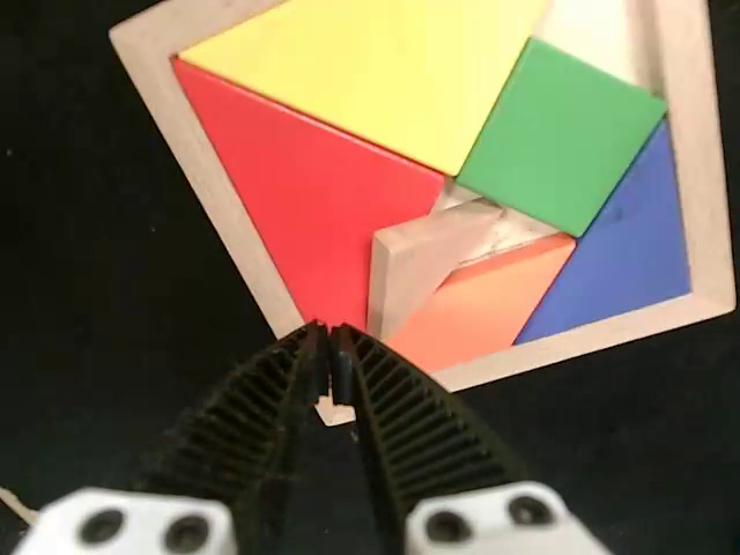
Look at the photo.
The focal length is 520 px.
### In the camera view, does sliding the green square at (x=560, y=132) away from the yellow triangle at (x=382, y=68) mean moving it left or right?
Right.

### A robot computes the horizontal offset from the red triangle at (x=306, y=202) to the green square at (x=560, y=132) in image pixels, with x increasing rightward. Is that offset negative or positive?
Positive.

